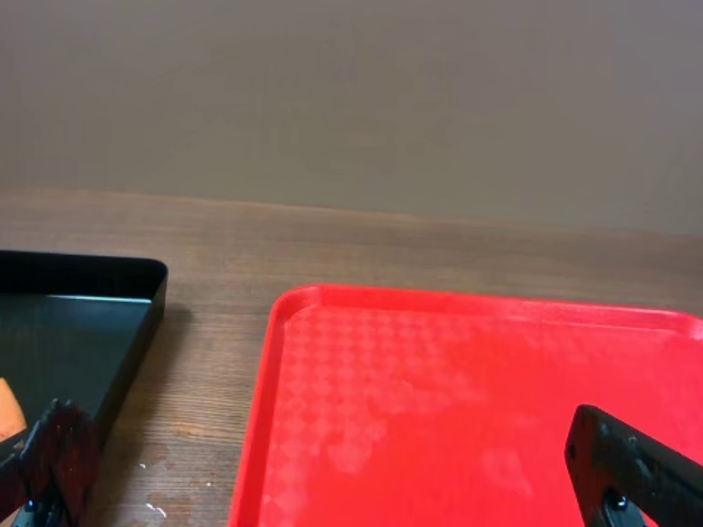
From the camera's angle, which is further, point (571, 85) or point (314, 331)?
point (571, 85)

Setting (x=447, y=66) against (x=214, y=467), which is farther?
(x=447, y=66)

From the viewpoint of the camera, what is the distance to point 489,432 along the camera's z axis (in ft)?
1.044

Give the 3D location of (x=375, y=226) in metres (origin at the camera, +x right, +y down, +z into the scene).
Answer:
(0.029, -0.046, 0.587)

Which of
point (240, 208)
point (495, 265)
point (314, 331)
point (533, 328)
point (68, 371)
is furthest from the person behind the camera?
point (240, 208)

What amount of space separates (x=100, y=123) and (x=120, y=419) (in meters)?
0.410

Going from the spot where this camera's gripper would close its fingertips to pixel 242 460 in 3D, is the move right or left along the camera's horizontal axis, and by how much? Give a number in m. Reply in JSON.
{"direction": "left", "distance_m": 0.056}

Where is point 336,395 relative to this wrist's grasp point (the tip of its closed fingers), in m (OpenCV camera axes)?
(-0.006, 0.058, 0.237)

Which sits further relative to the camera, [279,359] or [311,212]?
[311,212]

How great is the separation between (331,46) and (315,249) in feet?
0.747

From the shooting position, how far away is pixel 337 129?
57.3 centimetres

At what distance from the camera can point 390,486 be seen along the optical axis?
275mm

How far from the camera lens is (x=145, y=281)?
1.279ft

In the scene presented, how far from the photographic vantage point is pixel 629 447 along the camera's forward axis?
7.8cm

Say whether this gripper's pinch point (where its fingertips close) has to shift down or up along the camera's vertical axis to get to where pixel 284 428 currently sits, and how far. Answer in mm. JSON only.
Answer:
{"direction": "down", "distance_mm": 71}

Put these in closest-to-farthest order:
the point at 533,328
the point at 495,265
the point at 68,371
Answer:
the point at 68,371, the point at 533,328, the point at 495,265

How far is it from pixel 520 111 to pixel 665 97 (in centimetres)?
16.6

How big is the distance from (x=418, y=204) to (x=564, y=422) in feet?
1.152

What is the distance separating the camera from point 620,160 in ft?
1.971

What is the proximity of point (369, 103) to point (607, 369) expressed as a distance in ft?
1.218

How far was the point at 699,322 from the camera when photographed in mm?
439

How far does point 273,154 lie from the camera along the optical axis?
586 millimetres

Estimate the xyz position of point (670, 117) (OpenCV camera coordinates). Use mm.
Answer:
(378, -173, 577)

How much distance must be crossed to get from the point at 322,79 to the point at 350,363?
0.342 metres

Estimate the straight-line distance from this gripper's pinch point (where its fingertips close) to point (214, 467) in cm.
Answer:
21.2

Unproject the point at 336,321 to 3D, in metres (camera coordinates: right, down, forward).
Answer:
(-0.014, 0.049, 0.406)

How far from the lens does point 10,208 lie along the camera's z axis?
0.532 meters
